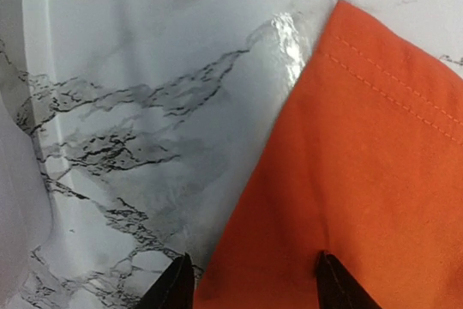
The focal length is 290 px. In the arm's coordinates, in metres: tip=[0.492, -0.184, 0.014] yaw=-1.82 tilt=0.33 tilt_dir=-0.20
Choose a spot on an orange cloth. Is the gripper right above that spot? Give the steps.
Orange cloth: at (388, 169)
Going straight down, the gripper lands at: (255, 263)
Offset right in the picture: about 0.047 m
Offset up in the picture: about 0.035 m
Picture right, in the arm's axes = (cos(yaw), sin(yaw)) = (cos(-1.82), sin(-1.82)) = (-0.247, -0.969)
Picture up, in the arm's axes = (-sin(yaw), cos(yaw)) = (0.969, -0.247)
Move = offset right * picture right + offset up * picture up = 0.047 * (-0.247, -0.969) + 0.035 * (0.969, -0.247) = (0.022, -0.054) m
Target = tip + move = (0.492, -0.184) + (0.022, -0.054) = (0.514, -0.238) m
Distance to move = sqrt(0.022^2 + (-0.054)^2) = 0.058 m
Lined up (within 0.02 m)? 0.058 >= 0.02, so no
